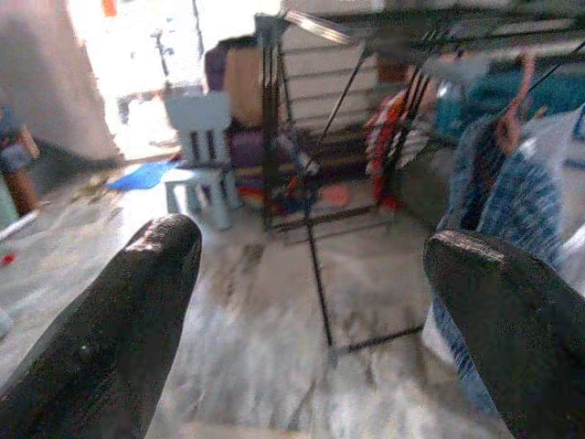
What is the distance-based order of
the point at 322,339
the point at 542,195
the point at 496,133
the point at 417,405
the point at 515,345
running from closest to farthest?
1. the point at 515,345
2. the point at 542,195
3. the point at 496,133
4. the point at 417,405
5. the point at 322,339

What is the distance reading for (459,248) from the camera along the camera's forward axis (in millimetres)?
89

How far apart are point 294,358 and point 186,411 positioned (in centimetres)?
33.6

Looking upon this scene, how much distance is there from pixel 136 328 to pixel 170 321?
0.049 ft

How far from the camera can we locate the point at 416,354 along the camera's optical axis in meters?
1.117

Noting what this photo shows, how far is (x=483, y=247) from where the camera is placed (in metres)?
0.084

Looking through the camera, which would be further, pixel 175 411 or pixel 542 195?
pixel 175 411

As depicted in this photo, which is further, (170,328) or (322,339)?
(322,339)

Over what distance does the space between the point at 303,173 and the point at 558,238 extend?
0.706 meters

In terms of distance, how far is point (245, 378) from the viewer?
107.9cm

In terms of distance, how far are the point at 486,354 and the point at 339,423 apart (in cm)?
99.1

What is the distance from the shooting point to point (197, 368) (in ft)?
3.683

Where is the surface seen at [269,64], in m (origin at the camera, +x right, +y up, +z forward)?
(-0.077, 0.465, 1.107)

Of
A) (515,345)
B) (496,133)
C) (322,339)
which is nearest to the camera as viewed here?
(515,345)

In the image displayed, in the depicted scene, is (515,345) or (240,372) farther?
(240,372)

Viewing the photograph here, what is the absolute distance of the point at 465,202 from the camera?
0.610 meters

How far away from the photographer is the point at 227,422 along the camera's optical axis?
37.71 inches

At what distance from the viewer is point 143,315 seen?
0.219ft

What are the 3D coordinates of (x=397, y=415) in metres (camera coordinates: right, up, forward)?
(0.262, -0.503, 0.948)

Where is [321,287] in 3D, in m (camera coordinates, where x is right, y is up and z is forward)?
(0.075, -0.194, 1.060)

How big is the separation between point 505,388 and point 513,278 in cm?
2.3

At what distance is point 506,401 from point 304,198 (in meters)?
0.980

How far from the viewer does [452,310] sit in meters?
0.092
